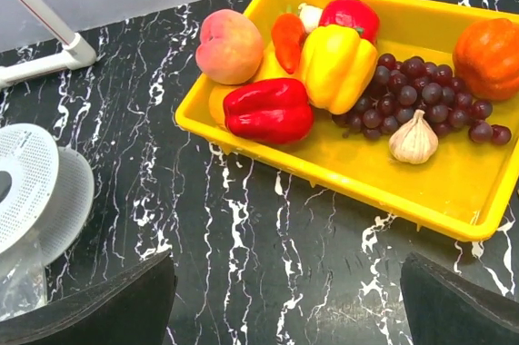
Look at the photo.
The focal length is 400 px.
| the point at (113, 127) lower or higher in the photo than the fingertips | Higher. |
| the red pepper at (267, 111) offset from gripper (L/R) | 1.9 centimetres left. |
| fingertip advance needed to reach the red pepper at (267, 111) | 25.5 centimetres. |
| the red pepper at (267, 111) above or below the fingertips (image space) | Above. |
